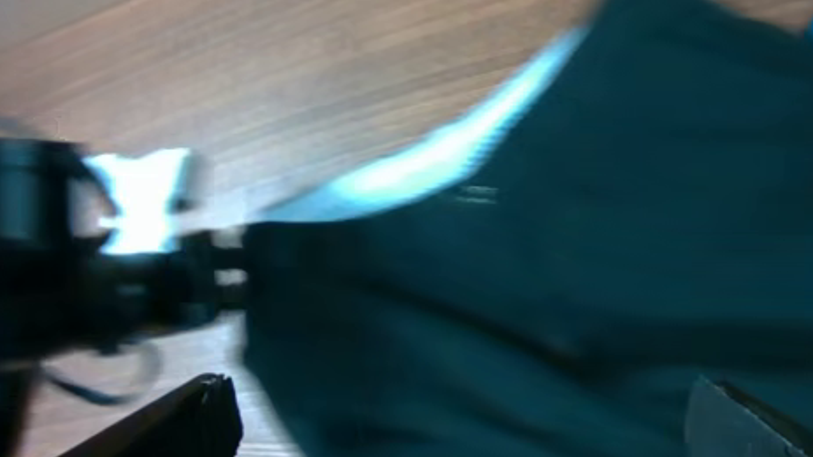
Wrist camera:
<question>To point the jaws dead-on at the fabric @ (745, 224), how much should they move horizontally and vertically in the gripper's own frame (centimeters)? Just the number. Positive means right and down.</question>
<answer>[18.0, 9.7]</answer>
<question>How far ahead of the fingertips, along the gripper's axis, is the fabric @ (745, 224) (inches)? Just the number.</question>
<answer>9.9</answer>
